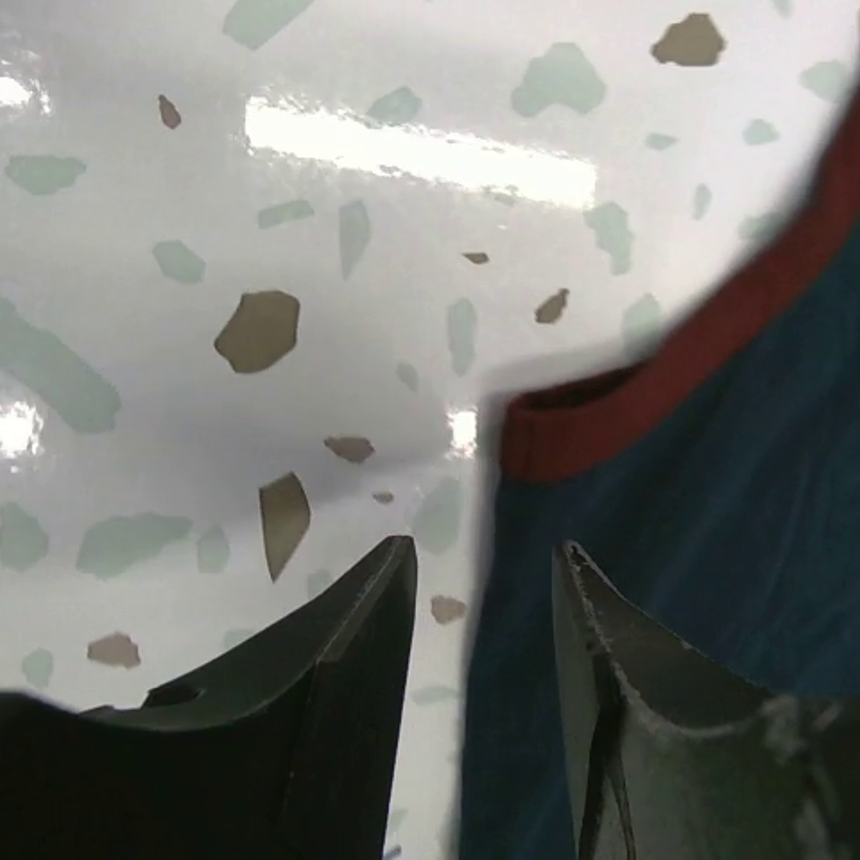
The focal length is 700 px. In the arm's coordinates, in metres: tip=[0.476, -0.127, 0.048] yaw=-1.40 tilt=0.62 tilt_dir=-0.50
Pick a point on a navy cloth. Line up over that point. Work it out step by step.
Navy cloth: at (850, 518)
Where the gripper would land: (436, 493)
Gap right in the image ≈ 0.156 m
Gap up in the image ≈ -0.042 m
Image right, in the arm's axes = (cos(yaw), sin(yaw)) = (cos(-1.40), sin(-1.40)) = (0.170, -0.985)
Image up, in the arm's axes = (-sin(yaw), cos(yaw)) = (0.985, 0.170)
Move = gap right * image right + gap up * image up = 0.156 * (0.170, -0.985) + (-0.042) * (0.985, 0.170) = (-0.015, -0.161) m
Goal = tip + move = (0.476, -0.127) + (-0.015, -0.161) = (0.461, -0.288) m
Distance to move = sqrt((-0.015)^2 + (-0.161)^2) = 0.162 m
Lined up before the move (within 0.02 m)? 0.162 >= 0.02, so no
